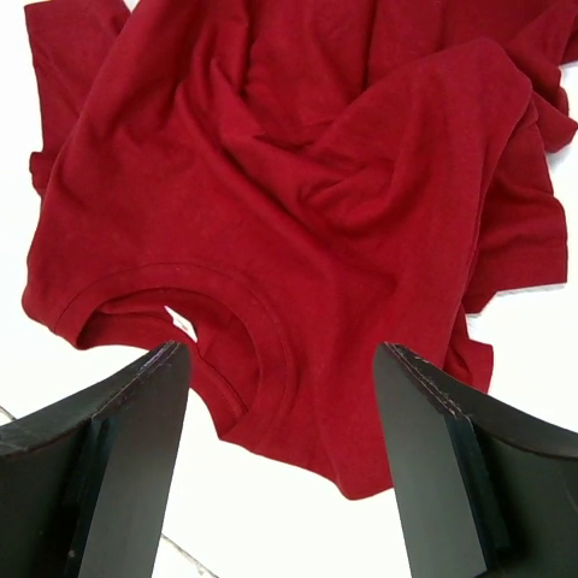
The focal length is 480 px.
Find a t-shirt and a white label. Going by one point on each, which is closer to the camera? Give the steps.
T-shirt: at (306, 181), depth ≈ 30.1 cm
White label: at (178, 319), depth ≈ 34.9 cm
Comparison: 30.1 < 34.9
Closer to the camera: t-shirt
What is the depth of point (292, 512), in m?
0.328
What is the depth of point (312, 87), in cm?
31.5
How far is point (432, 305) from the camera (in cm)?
27.0
